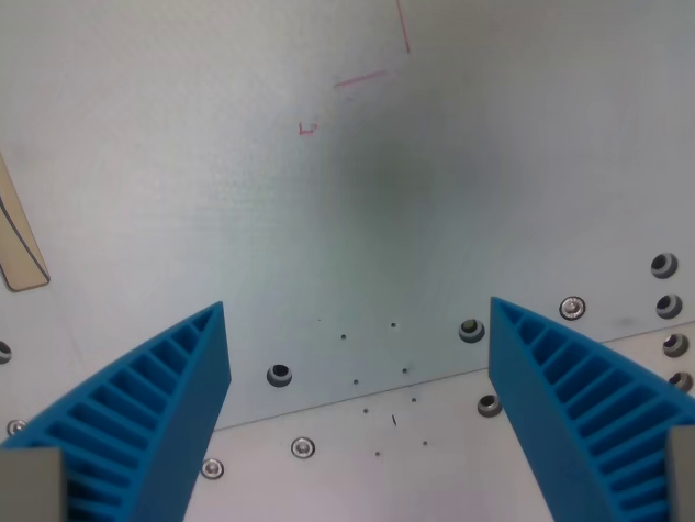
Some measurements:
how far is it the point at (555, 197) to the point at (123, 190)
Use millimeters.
284 millimeters
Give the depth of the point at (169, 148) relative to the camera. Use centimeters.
43.3 centimeters
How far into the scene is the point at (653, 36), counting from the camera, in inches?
16.2 inches
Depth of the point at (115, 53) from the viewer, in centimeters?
41.4 centimeters
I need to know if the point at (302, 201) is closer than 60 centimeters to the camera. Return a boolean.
True
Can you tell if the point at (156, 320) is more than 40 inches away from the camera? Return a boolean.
False
